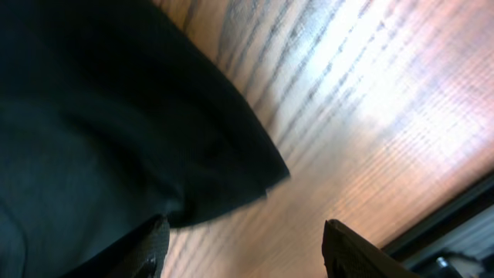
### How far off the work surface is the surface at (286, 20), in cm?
Its height is 0.0 centimeters.

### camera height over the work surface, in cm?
It's 8.9 centimeters up.

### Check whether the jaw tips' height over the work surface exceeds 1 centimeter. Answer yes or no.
Yes

